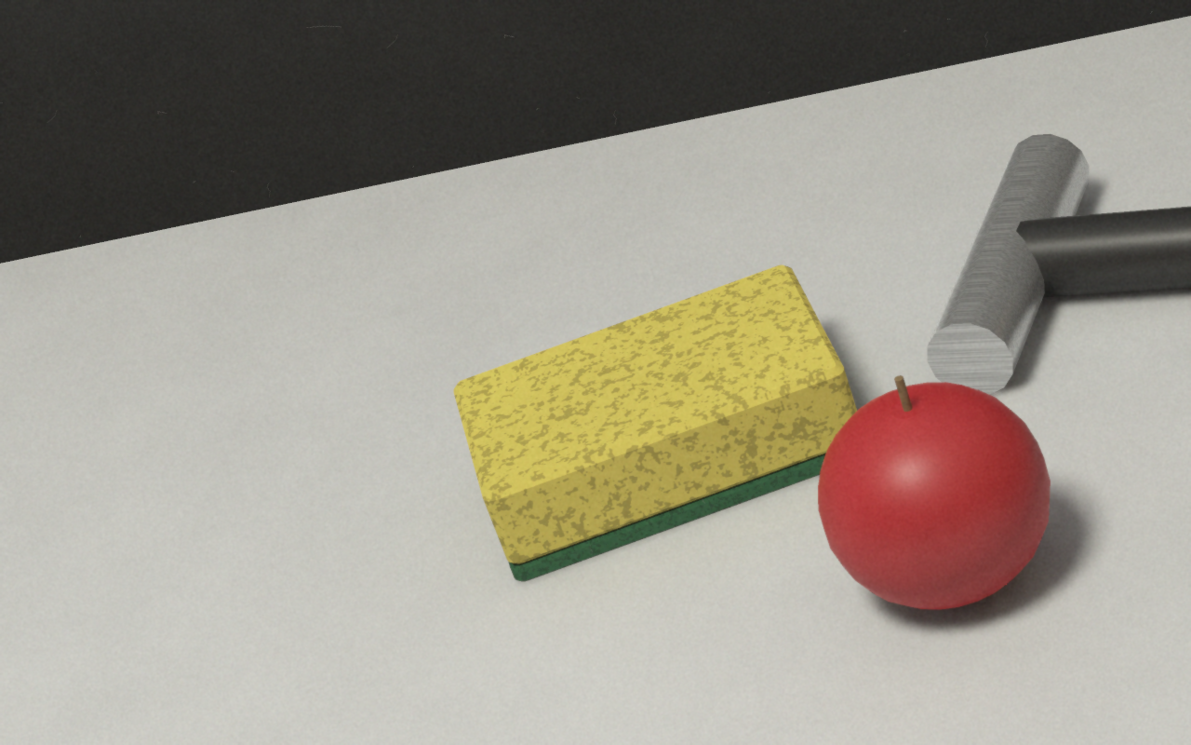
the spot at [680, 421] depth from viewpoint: 87.7 cm
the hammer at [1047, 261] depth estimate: 91.8 cm
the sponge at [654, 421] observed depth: 88.1 cm
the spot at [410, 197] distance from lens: 113.3 cm
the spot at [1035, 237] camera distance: 92.1 cm
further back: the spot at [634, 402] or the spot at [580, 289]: the spot at [580, 289]
